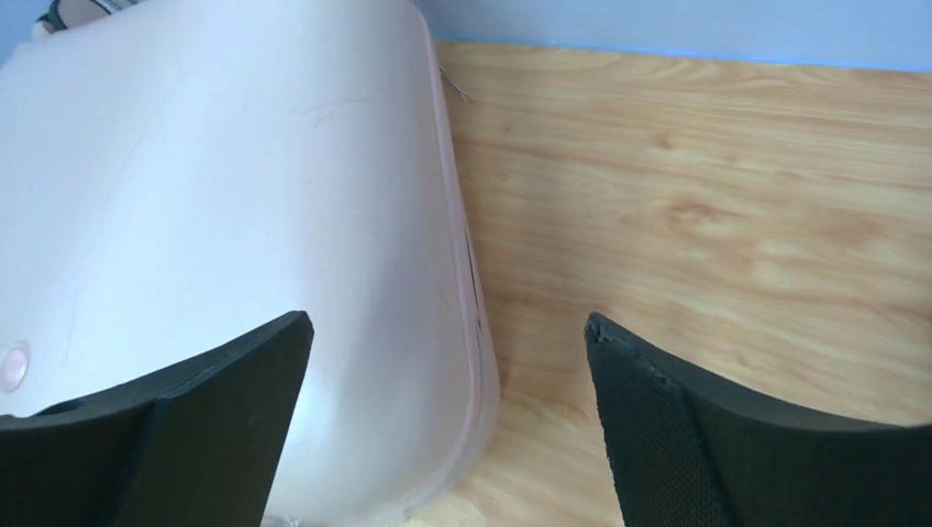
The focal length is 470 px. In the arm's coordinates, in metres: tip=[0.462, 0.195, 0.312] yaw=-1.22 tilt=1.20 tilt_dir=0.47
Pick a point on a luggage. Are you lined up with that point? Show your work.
Luggage: at (220, 198)
Going straight down, the gripper lands at: (551, 381)
Gap right in the picture ≈ -0.154 m
Gap up in the picture ≈ 0.089 m
Picture right, in the arm's axes = (cos(yaw), sin(yaw)) = (cos(-1.22), sin(-1.22)) = (0.344, -0.939)
Picture up, in the arm's axes = (-sin(yaw), cos(yaw)) = (0.939, 0.344)
Move = gap right · picture right + gap up · picture up = -0.154 · (0.344, -0.939) + 0.089 · (0.939, 0.344) = (0.031, 0.175) m
New position = tip + move = (0.462, 0.195) + (0.031, 0.175) = (0.493, 0.370) m
Distance to move = √(0.031² + 0.175²) = 0.178 m
Lined up (within 0.02 m)? 0.178 ≥ 0.02, so no
